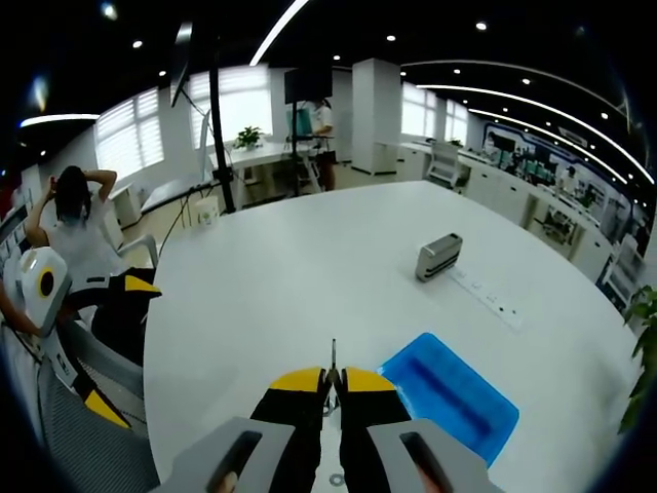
### how far away is the container at <453, 401> from point <285, 329>
Report lengths in millimeters.
245

### If I drew a straight line from point <426, 304> to point <497, 232>, how long would it be? Report lengths in millimeters.
473

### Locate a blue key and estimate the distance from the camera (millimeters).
Blue key not found.

### Please report the distance between the lens and point <336, 335>. Report lengths in millimeters.
287

